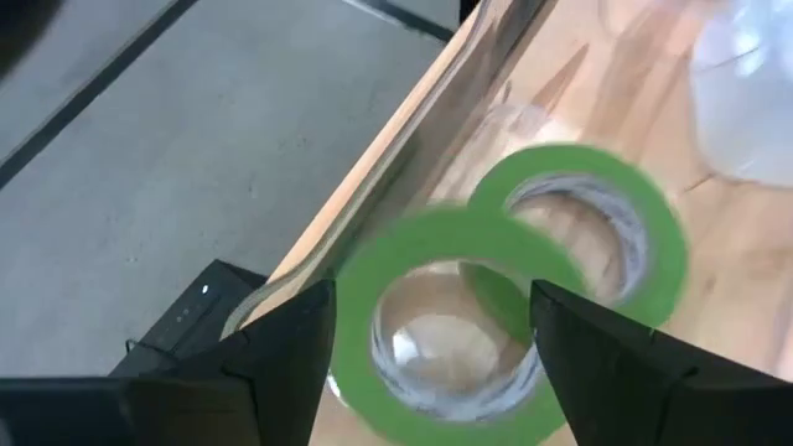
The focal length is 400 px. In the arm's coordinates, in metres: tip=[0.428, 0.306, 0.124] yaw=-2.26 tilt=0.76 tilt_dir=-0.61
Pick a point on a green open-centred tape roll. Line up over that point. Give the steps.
Green open-centred tape roll: pixel (450, 233)
Going straight down, the gripper lands at: (435, 351)
Gap right in the image ≈ 0.009 m
Gap up in the image ≈ 0.050 m
Image right, in the arm's axes = (cos(yaw), sin(yaw)) = (cos(-2.26), sin(-2.26)) = (-0.636, -0.772)
Image up, in the arm's axes = (-sin(yaw), cos(yaw)) = (0.772, -0.636)
Move = gap right × image right + gap up × image up = 0.009 × (-0.636, -0.772) + 0.050 × (0.772, -0.636) = (0.033, -0.039) m
Target = tip + move = (0.428, 0.306) + (0.033, -0.039) = (0.461, 0.267) m
Length of the move = √(0.033² + (-0.039)²) = 0.051 m
Lined up already (within 0.02 m)? 0.051 ≥ 0.02, so no
